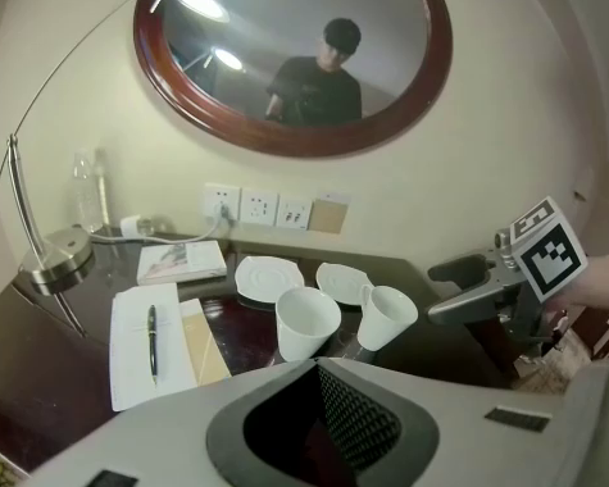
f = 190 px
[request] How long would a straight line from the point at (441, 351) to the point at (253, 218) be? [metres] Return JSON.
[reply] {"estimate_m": 0.545}
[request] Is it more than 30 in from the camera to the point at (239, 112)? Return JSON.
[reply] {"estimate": false}
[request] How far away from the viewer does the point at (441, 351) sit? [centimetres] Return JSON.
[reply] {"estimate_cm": 30.7}
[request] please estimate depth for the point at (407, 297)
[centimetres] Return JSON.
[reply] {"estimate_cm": 29.3}
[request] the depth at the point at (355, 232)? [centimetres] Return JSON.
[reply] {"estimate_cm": 59.0}
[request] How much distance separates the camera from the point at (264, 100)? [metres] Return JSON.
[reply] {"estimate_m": 0.377}
